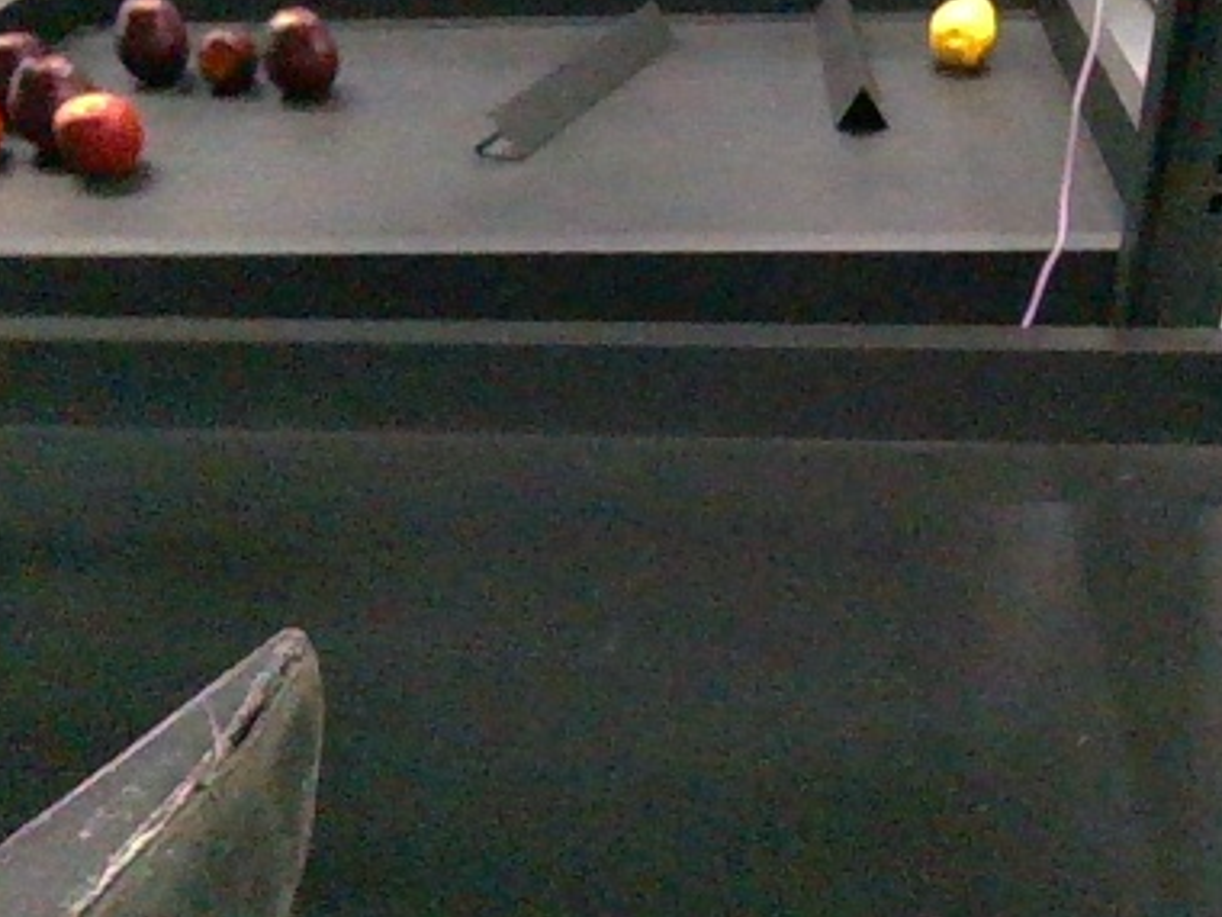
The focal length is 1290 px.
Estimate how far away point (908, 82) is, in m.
1.282
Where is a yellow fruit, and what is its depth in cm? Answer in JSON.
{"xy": [966, 24], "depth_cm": 128.5}
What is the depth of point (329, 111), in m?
1.283
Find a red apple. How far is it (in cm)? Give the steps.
Location: (300, 40)
Edges: (302, 8), (302, 101)
Span in pixels = 101 - 8 = 93 px
Actual span ~ 9.3 cm
Depth = focal length * actual span / span in pixels = 1290 * 9.3 / 93 = 129.0 cm
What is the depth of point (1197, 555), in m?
0.701
